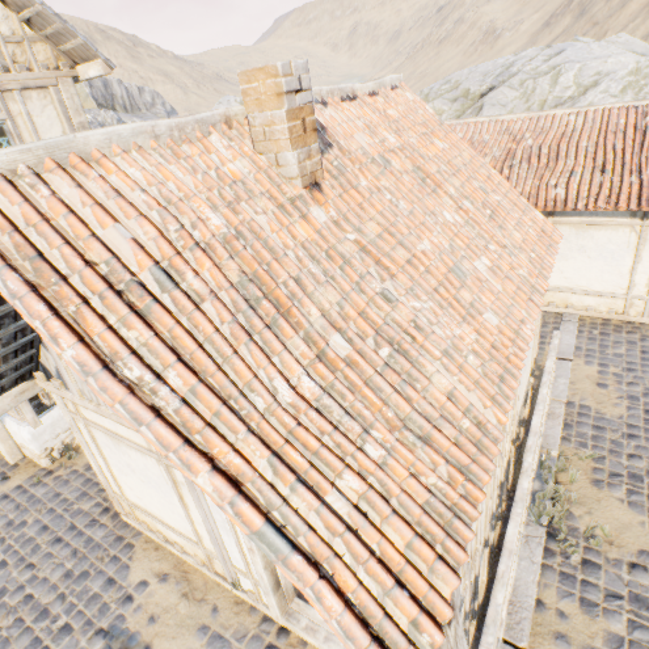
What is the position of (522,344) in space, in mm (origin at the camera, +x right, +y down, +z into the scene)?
(2352, 218, 5044)

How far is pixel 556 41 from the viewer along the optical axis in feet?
164

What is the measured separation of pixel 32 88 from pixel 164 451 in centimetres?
839

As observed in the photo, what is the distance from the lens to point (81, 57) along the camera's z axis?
7.85 m

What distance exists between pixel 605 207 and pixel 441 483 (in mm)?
7960

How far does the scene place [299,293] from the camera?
142 inches

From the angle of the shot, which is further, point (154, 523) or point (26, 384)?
point (154, 523)

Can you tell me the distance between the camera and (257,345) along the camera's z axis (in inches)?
123

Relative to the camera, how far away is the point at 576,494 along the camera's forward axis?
258 inches

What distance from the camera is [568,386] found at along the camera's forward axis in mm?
8691

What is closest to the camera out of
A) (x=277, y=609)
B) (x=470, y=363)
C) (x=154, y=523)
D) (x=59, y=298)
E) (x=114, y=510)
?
(x=59, y=298)

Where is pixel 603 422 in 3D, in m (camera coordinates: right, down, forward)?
(5.05, 1.75, 7.77)

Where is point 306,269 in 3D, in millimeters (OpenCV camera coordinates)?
(-174, -524, 3885)

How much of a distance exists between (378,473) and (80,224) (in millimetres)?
2743

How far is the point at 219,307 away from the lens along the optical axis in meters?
3.11

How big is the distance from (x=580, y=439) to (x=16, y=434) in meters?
10.9

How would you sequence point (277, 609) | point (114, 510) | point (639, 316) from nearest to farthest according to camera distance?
point (277, 609) < point (114, 510) < point (639, 316)

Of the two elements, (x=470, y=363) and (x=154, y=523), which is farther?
(x=154, y=523)

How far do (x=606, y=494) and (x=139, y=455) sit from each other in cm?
686

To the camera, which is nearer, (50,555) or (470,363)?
(470,363)

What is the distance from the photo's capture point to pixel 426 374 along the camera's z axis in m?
4.02

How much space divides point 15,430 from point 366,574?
8882mm

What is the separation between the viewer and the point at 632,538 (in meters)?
6.00
